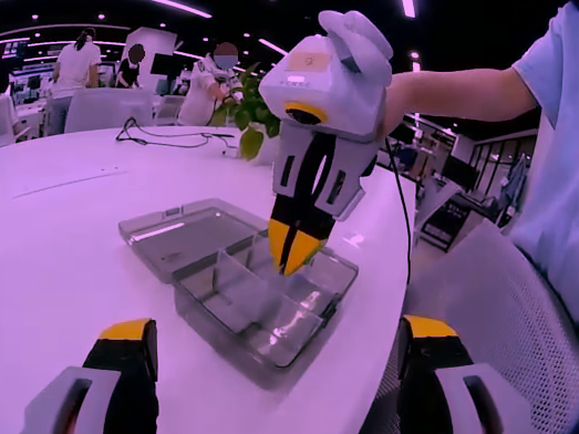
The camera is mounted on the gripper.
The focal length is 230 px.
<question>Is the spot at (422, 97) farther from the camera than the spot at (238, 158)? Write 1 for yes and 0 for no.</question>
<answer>0</answer>
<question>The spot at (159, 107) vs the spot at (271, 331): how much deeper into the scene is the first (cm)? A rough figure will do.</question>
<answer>218</answer>
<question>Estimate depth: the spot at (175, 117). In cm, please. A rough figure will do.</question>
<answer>267</answer>
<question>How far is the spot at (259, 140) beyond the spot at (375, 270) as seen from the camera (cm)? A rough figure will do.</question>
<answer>30</answer>
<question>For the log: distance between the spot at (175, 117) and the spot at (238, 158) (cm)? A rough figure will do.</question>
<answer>263</answer>
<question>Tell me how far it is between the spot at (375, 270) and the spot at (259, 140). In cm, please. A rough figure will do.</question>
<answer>49</answer>
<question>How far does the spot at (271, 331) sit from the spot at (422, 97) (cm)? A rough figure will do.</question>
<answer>27</answer>
